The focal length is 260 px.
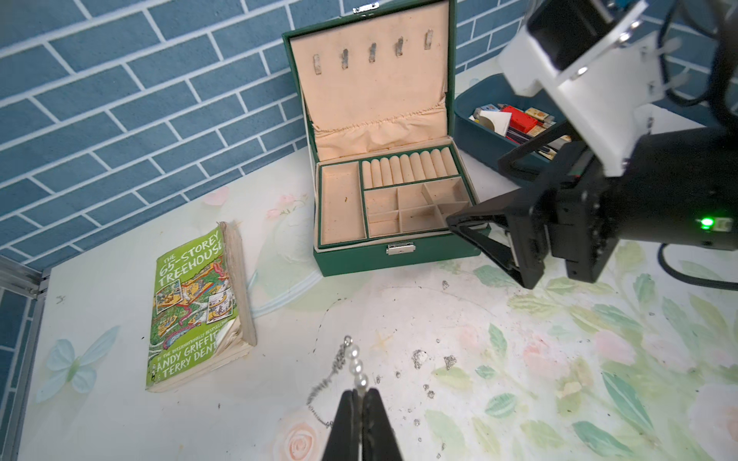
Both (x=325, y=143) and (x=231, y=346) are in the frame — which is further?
(x=325, y=143)

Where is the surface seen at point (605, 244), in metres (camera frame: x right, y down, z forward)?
(0.145, -0.002, 0.152)

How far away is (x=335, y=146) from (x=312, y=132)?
40 mm

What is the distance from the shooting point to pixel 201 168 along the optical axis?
1.669 feet

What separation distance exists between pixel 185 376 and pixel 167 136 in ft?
1.219

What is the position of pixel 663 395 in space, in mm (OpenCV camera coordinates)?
(315, 143, 267)

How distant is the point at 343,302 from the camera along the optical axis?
0.362 meters

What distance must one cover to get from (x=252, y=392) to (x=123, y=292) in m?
0.296

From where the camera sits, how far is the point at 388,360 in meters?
0.317

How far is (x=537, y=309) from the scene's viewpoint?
0.325 m

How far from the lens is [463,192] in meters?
0.357

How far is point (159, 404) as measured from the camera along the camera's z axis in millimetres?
326

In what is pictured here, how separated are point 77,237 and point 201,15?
43.8 centimetres

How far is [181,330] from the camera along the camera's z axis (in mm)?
339

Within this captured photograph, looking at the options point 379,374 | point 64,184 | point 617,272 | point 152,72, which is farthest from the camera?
point 64,184

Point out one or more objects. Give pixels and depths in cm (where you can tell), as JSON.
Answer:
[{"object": "book", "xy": [191, 311], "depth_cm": 35.1}, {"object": "jewelry chain", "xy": [338, 361]}, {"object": "jewelry box", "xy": [359, 261], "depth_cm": 36.2}]

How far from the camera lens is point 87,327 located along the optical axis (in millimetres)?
399

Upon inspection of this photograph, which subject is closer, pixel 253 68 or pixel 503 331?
pixel 503 331
